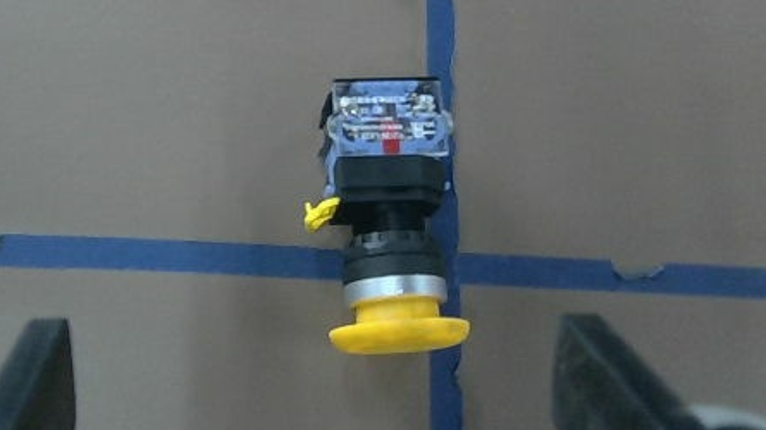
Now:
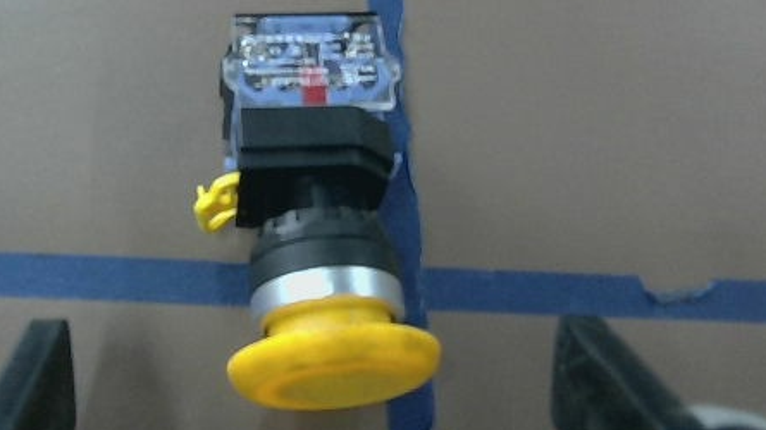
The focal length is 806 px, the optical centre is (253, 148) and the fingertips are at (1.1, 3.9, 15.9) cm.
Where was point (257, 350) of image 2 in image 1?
[352, 328]
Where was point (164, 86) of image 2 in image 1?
[274, 111]
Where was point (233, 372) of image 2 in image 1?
[333, 338]
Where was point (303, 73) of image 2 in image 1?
[384, 128]
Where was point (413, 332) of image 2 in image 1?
[454, 320]
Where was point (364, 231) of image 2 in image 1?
[424, 248]
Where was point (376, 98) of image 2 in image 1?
[435, 147]
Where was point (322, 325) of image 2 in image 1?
[395, 313]
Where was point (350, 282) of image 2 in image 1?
[414, 285]
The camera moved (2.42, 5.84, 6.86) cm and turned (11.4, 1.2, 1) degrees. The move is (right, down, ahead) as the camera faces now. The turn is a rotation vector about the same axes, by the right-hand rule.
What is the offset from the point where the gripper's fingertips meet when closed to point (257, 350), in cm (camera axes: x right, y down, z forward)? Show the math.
In image 1: (352, 328)
Lens distortion: small
Without the rotation = (352, 328) rotated by (-11.4, -1.2, -1) degrees = (346, 504)
Shift in y = 504 - 350 = 154 px
Pixels from centre = 504 - 148 = 356 px
Depth = (focal length * move down - pixels from centre * move ahead) / shift = (806 * 5.84 - 356 * 6.86) / 154 = (4707.04 - 2442.16) / 154 = 2264.88 / 154 = 14.7 cm
Right of the camera = (x - centre x) * depth / focal length = (257 - 253) * 14.7 / 806 = 0.1 cm
Down from the camera = (y - centre y) * depth / focal length = (350 - 148) * 14.7 / 806 = 3.7 cm
From the fingertips = (right, down, depth) - fingertips = (0.1, 3.7, 14.7) - (1.1, 3.9, 15.9) = (-1.0, -0.2, -1.2) cm
Would the fingertips close on that exact spot? yes
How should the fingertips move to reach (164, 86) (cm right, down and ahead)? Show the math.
In image 1: (274, 111)
Lens distortion: small
Without the rotation = (274, 111) rotated by (-11.4, -1.2, -1) degrees = (258, 272)
Shift in y = 272 - 86 = 186 px
Pixels from centre = 272 - 148 = 124 px
Depth = (focal length * move down - pixels from centre * move ahead) / shift = (806 * 5.84 - 124 * 6.86) / 186 = (4707.04 - 850.64) / 186 = 3856.4 / 186 = 20.7 cm
Right of the camera = (x - centre x) * depth / focal length = (164 - 253) * 20.7 / 806 = -2.3 cm
Down from the camera = (y - centre y) * depth / focal length = (86 - 148) * 20.7 / 806 = -1.6 cm
From the fingertips = (right, down, depth) - fingertips = (-2.3, -1.6, 20.7) - (1.1, 3.9, 15.9) = (-3.4, -5.5, 4.8) cm
Would the fingertips close on that exact spot? no
